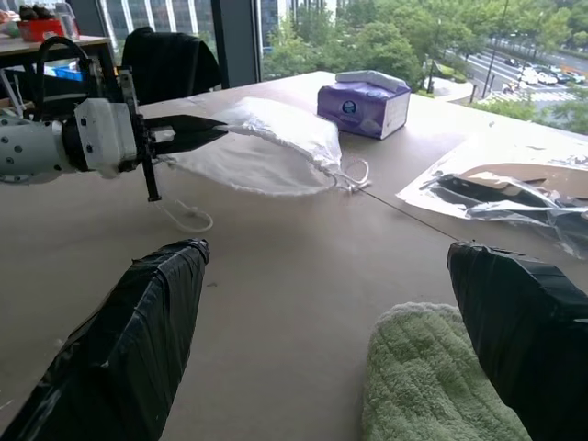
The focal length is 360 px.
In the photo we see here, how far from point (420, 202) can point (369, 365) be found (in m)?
0.22

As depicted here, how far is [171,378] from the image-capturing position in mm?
73

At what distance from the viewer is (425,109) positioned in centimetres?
60.4

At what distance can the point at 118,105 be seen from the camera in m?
0.28

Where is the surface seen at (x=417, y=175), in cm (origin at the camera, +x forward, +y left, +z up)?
(40.7, -14.6, 5.1)

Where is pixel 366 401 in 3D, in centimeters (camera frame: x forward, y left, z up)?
(16.8, -3.7, -8.4)

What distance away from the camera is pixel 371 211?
0.35 metres

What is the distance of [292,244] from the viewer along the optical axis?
0.31 metres

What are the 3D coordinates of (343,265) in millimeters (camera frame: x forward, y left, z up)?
(285, -44, -35)

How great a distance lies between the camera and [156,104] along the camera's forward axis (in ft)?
2.40

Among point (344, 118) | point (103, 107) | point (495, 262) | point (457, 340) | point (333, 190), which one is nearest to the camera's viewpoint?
point (495, 262)

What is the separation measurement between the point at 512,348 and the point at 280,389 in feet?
0.49

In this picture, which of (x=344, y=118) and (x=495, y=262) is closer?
(x=495, y=262)

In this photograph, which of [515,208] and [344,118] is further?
[344,118]

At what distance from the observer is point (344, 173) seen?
1.371 ft

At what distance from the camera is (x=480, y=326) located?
0.272ft

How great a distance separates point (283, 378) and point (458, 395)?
91 millimetres

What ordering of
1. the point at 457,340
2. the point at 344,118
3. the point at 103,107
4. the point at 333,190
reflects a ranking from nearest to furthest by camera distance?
the point at 457,340
the point at 103,107
the point at 333,190
the point at 344,118

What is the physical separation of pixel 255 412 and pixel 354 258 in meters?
0.14

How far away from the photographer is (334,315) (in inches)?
9.44

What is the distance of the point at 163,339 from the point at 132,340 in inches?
0.46

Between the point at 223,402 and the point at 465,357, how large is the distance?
123 mm

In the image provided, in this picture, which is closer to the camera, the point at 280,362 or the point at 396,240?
the point at 280,362
